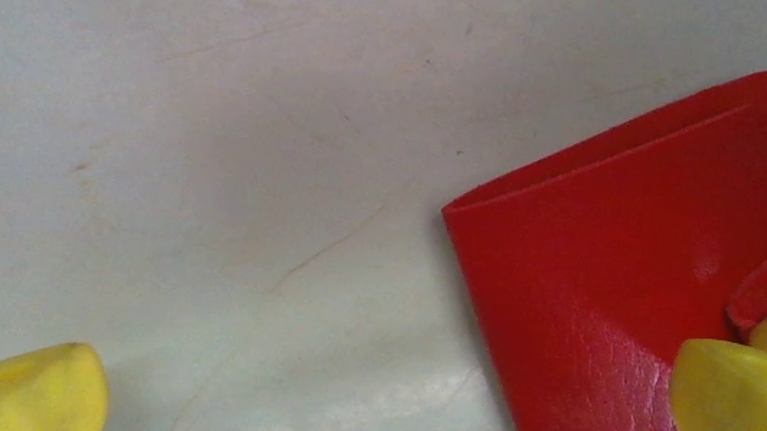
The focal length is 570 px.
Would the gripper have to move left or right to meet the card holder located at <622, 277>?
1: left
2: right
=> 2
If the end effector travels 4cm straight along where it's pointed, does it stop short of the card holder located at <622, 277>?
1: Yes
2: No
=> 2
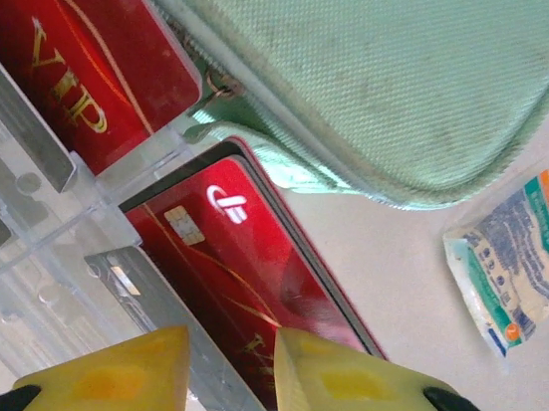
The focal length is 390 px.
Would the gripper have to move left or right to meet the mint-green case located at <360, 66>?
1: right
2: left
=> 1
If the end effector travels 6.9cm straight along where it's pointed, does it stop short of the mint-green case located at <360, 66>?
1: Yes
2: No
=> 2
